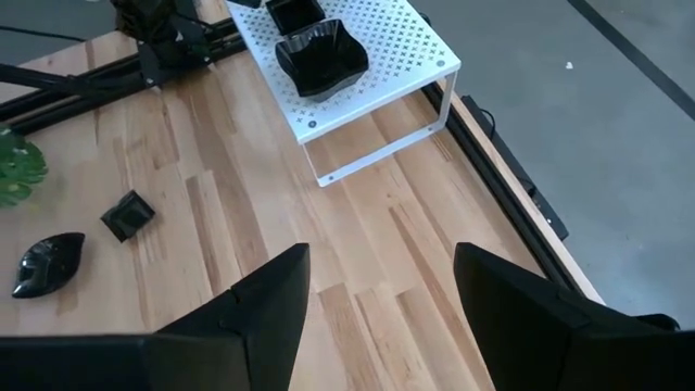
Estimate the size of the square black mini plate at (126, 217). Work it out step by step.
Physical size: about 6.1 cm
Opposite edges: (112, 230), (145, 201)
Apparent size = sqrt((145 - 112)^2 + (230 - 201)^2) = 44 px
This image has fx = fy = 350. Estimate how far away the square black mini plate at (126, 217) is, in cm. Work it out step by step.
Distance from the camera = focal length * physical size / apparent size = 350 * 6.1 / 44 = 48.5 cm
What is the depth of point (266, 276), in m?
0.08
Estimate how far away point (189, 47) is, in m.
0.62
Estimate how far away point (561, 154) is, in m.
1.43
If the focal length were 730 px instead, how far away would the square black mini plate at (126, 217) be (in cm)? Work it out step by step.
Distance from the camera = focal length * physical size / apparent size = 730 * 6.1 / 44 = 101.2 cm
